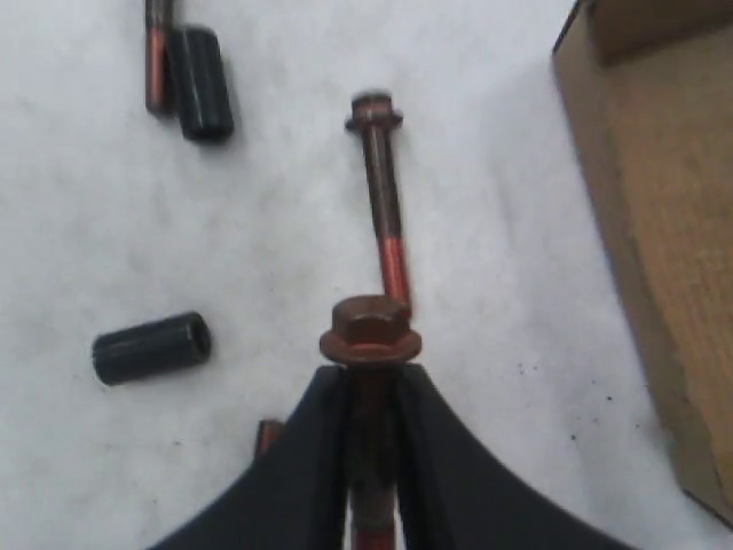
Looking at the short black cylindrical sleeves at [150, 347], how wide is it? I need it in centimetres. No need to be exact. 2 centimetres
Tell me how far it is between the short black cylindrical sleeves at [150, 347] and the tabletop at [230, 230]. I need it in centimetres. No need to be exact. 5 centimetres
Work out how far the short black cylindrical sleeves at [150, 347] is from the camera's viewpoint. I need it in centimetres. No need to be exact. 19 centimetres
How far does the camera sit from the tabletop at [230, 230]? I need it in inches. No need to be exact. 8 inches
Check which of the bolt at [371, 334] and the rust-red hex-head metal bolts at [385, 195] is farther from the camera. the rust-red hex-head metal bolts
